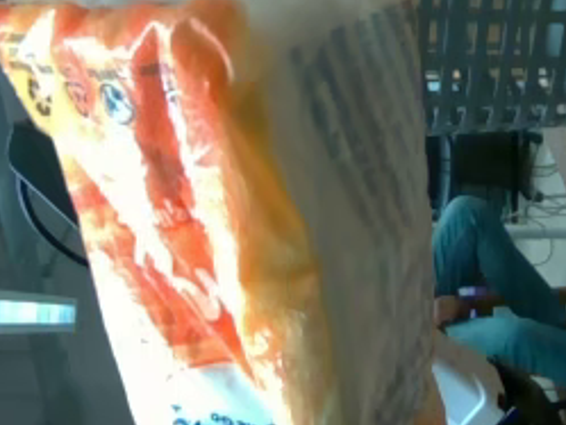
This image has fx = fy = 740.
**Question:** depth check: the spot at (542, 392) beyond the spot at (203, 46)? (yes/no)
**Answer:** Yes.

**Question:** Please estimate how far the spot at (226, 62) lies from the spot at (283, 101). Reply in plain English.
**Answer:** Roughly 0.7 cm in a straight line.

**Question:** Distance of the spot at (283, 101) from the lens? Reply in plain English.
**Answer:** Somewhere near 7.7 cm.

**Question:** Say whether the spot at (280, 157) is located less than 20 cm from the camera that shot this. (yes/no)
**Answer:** Yes.

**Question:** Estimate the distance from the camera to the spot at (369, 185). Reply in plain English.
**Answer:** That's 8.8 cm.

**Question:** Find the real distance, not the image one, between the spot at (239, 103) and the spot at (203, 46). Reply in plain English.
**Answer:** That's roughly 0.7 cm.

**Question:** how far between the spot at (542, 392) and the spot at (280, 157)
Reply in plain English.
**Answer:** Straight line: 45.0 cm.

